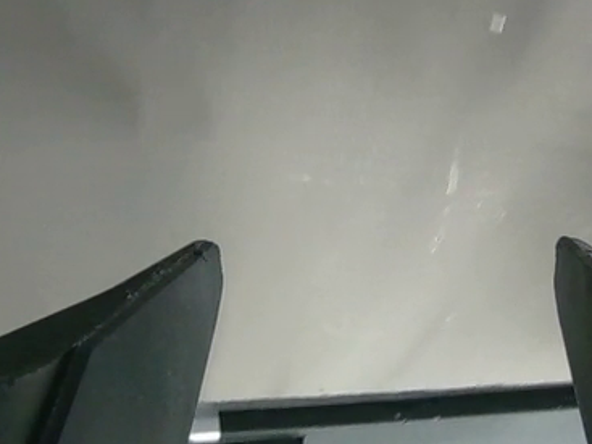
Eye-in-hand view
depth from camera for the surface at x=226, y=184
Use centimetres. approximately 19.3 centimetres
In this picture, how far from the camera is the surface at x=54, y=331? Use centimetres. approximately 9.7 centimetres
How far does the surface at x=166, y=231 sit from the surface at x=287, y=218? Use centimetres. approximately 3.8 centimetres
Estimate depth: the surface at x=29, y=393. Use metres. approximately 0.077 metres
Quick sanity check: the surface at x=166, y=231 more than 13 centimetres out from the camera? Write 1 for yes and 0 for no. 1
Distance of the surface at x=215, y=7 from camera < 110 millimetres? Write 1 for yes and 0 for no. 0
